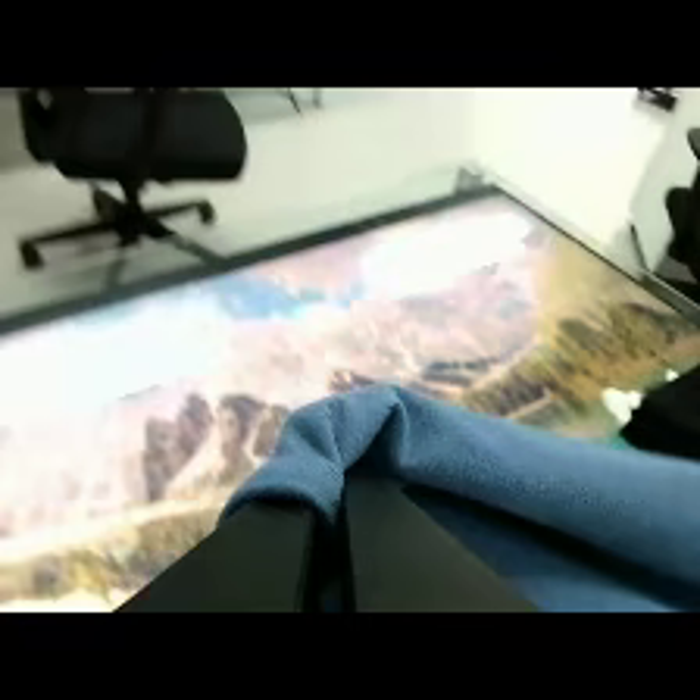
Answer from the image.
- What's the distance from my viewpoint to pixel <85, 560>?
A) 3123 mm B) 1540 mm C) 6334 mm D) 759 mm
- D
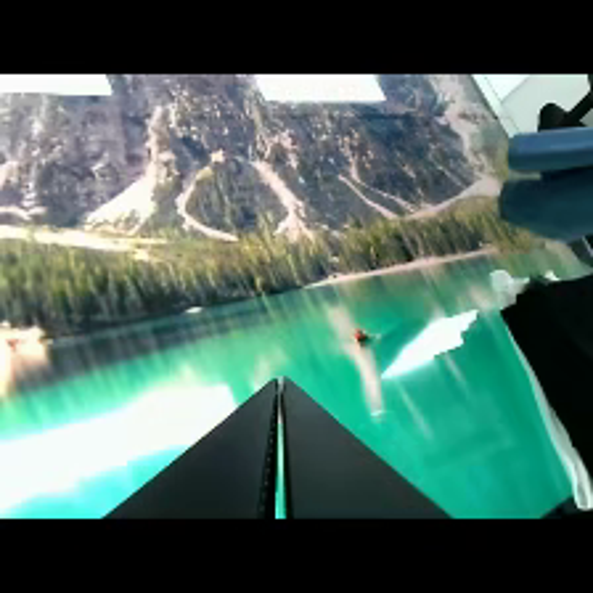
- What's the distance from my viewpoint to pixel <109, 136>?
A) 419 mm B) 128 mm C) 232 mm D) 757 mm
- D
